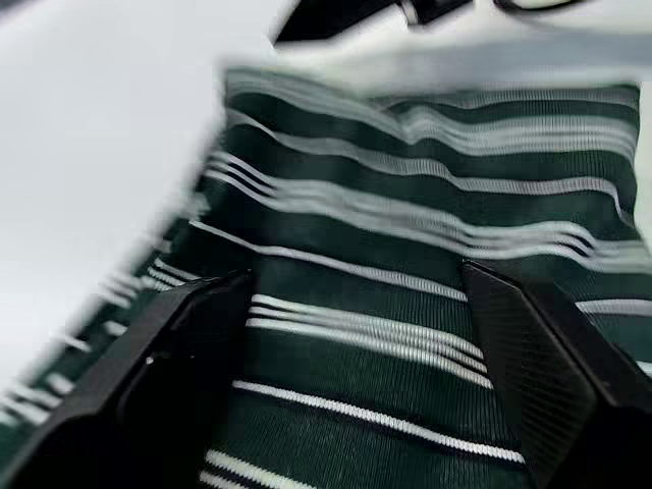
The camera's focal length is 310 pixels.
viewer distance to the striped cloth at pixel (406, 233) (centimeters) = 10.5
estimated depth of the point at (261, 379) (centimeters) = 8.6
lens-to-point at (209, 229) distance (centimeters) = 10.8
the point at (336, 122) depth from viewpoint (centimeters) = 12.0
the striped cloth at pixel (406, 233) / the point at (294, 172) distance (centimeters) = 4.8
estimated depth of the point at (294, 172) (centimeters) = 11.7
